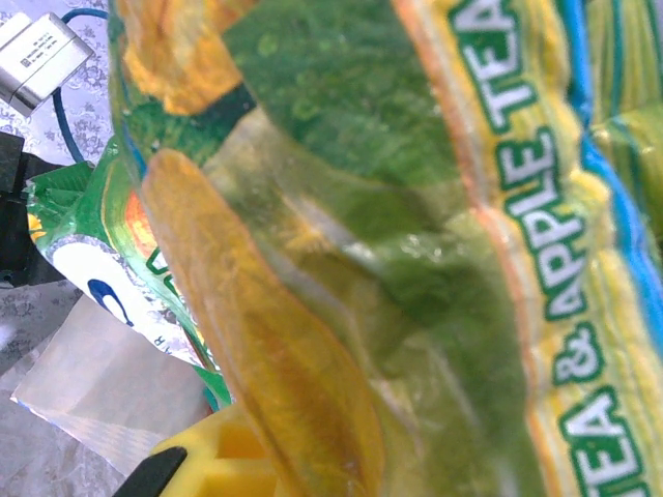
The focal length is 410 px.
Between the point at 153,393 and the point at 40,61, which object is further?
the point at 153,393

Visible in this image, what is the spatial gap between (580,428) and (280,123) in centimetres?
5.4

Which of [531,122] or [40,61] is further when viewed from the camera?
[40,61]

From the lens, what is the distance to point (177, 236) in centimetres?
6.4

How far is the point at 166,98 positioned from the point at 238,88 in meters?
0.013

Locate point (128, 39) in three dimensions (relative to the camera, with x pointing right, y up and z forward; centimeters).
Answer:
(-3.2, 3.3, 6.3)

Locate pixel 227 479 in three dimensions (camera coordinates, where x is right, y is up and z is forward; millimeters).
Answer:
(-15, -33, 57)

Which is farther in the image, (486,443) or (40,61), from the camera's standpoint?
(40,61)

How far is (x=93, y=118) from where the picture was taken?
50.6 centimetres

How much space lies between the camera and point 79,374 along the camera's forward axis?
220 mm

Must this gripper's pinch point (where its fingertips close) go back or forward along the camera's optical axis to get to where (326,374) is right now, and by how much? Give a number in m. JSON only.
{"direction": "back", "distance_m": 0.037}

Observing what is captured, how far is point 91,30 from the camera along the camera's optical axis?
455mm

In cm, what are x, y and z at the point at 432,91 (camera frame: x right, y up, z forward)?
(1.3, 2.0, 5.1)

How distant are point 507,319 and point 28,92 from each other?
226 millimetres

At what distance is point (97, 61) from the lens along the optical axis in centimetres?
47.5

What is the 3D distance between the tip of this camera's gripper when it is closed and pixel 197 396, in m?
0.247

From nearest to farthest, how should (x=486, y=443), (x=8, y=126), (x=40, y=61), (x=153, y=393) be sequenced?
(x=486, y=443), (x=40, y=61), (x=153, y=393), (x=8, y=126)

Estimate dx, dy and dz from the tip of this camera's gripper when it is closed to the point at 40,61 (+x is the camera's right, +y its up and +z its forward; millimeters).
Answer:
(-137, 123, 94)

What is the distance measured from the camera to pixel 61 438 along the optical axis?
1.573ft

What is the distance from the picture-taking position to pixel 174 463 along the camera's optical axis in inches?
2.32

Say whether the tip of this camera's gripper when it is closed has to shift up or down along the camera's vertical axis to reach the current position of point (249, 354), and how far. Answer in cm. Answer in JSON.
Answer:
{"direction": "up", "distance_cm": 2.0}

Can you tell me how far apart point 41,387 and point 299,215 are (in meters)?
0.222

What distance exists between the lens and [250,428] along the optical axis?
0.067 metres

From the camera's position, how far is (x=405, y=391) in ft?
0.170

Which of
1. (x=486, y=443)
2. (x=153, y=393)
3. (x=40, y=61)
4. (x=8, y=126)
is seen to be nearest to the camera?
(x=486, y=443)

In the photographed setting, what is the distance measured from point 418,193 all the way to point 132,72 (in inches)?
1.91

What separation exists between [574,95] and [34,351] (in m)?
0.696
